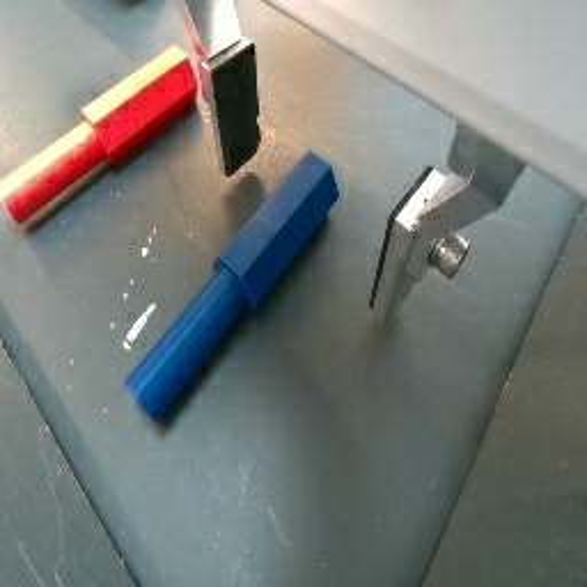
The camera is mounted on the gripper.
> What's the spatial distance between point (19, 365) and point (69, 452) in millimetres? Roughly is fine. Don't use digits.
thirty-seven millimetres
> Which is closer to where the photo was taken from, point (562, 209) or point (69, 452)?
point (69, 452)
> If you stretched a string from point (58, 214) straight to point (69, 67), how long would it be in millimetres? Roughly is fine. Don't use digits.
ninety-three millimetres
> how much deeper in the frame is point (58, 214) than point (19, 365)
(in millimetres) Roughly is fine. Don't use digits.
thirty-one millimetres
> Find the distance between point (562, 209) and point (214, 358). (in millimetres) Roughly is fine. Don't use digits.
one hundred sixty-four millimetres
> Can you tell me whether point (214, 358) or point (69, 67) is closer to the camera?
point (214, 358)
